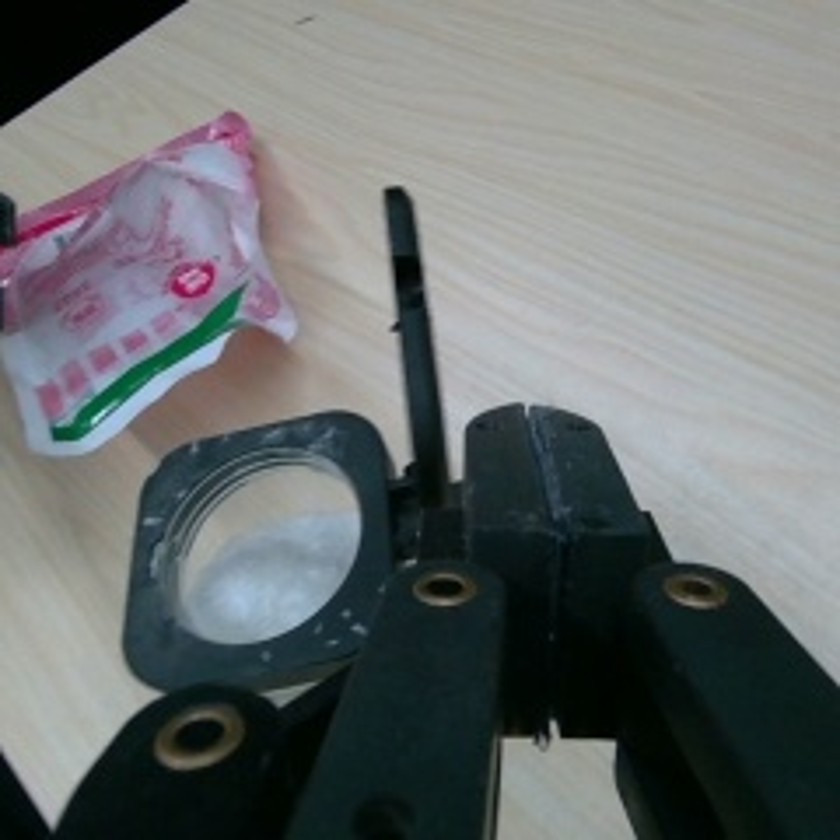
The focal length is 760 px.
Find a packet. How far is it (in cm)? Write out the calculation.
Position in the image: (134, 271)
Opposite edges: (5, 358), (255, 233)
Size in pixels = sqrt((255 - 5)^2 + (358 - 233)^2) = 280 px
Real size: about 11.7 cm
Distance from the camera = focal length * real size / size in pixels = 760 * 11.7 / 280 = 31.8 cm
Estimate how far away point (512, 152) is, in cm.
39.2
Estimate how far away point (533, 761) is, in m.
0.24
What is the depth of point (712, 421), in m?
0.29
